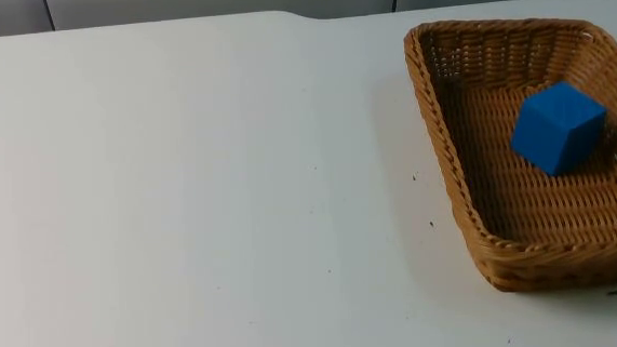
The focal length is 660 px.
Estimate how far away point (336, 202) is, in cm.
54.9
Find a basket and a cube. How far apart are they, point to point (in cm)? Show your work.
Basket: at (451, 168), depth ≈ 48.6 cm
Cube: at (557, 128), depth ≈ 52.6 cm
Difference in the image plane ≈ 9.7 cm
Depth difference = 52.6 - 48.6 = 4.0 cm
Distance = √(difference in the image plane² + depth difference²) = √(9.7² + 4.0²) = 10.5 cm
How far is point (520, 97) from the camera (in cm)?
63.8
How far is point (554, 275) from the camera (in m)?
0.47
